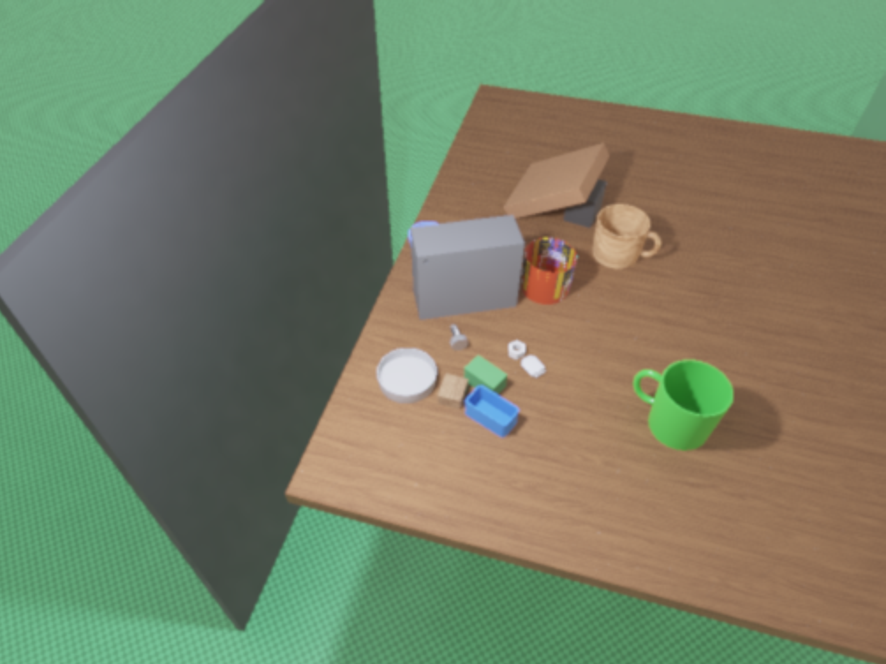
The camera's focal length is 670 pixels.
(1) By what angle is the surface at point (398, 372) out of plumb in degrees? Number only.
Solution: 90
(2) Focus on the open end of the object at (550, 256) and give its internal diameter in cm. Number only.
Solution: 8.8
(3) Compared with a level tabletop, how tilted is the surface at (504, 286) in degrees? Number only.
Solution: 90
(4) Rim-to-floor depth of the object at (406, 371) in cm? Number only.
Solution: 1.9
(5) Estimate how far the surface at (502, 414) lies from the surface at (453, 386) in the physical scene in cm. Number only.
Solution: 8.9
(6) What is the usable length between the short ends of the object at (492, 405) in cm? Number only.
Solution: 7.2
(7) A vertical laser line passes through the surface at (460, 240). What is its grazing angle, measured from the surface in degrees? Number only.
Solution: 90
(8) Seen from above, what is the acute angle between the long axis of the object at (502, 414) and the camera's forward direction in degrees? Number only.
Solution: 53
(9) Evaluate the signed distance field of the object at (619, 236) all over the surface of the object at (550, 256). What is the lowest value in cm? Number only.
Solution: 8.0
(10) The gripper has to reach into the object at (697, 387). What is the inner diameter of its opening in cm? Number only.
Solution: 9.5
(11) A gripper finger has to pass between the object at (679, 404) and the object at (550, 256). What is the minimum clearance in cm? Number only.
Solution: 22.6
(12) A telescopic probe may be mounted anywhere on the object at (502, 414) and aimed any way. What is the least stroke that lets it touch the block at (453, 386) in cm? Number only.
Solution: 1.0
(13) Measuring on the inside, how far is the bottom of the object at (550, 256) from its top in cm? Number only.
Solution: 7.5
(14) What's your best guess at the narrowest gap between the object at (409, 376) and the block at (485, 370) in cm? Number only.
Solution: 4.5
